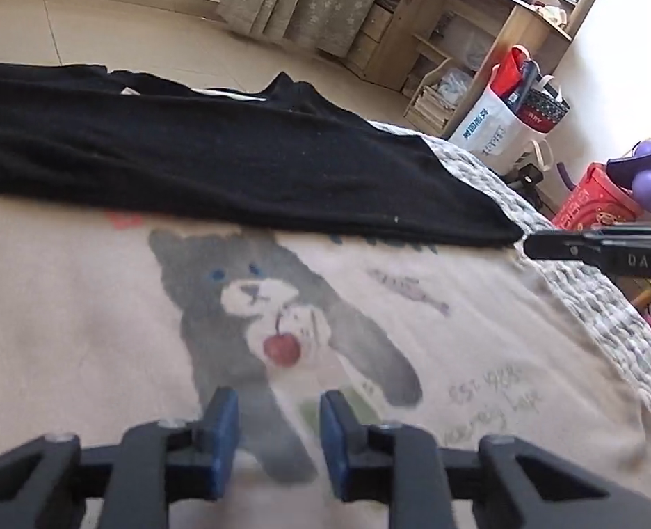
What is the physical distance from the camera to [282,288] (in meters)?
0.225

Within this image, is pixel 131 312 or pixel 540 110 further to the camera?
pixel 540 110

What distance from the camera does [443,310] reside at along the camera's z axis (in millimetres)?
271

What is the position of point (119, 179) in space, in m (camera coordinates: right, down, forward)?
(-0.091, -0.039, 0.217)

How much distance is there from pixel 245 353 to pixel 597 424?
204 millimetres

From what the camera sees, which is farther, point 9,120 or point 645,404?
point 645,404

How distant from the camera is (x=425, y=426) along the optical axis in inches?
7.77

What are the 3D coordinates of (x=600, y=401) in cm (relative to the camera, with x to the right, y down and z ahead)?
(16.9, 8.1, 27.7)

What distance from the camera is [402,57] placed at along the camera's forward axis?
8.083ft

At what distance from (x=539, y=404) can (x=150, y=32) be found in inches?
74.49

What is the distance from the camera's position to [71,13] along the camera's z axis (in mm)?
1557

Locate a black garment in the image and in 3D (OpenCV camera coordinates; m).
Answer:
(116, 152), at (-0.102, -0.056, 0.237)

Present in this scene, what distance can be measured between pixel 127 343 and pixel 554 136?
7.016 feet

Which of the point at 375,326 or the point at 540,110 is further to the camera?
the point at 540,110

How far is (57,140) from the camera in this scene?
0.221 metres

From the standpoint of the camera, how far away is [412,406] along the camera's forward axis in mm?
203

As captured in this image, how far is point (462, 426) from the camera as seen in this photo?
0.679ft

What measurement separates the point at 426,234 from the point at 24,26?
1.603m
